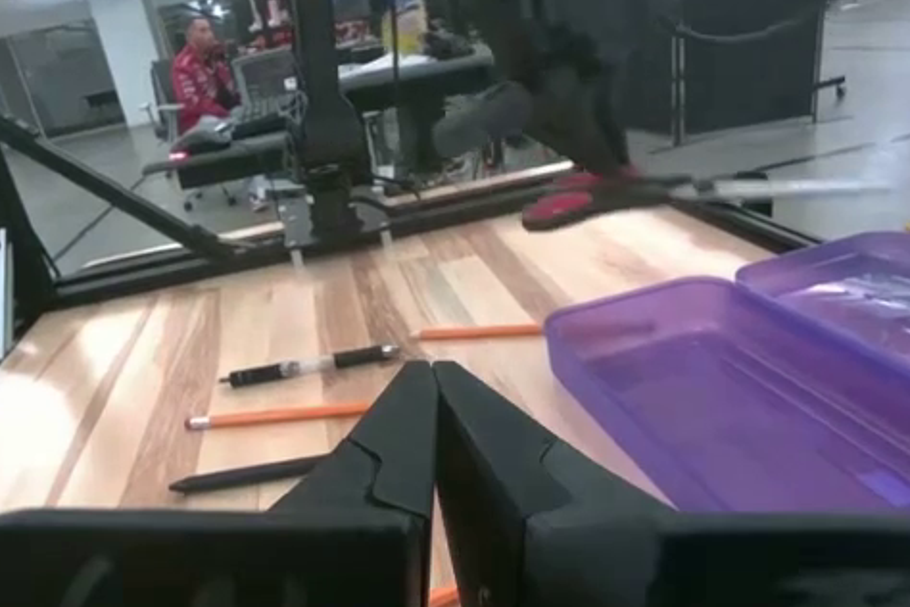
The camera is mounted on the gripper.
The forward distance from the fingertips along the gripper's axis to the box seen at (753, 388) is twenty-three centimetres.
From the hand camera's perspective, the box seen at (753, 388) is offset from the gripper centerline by fourteen centimetres down.
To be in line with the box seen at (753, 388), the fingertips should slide twenty-two centimetres right.
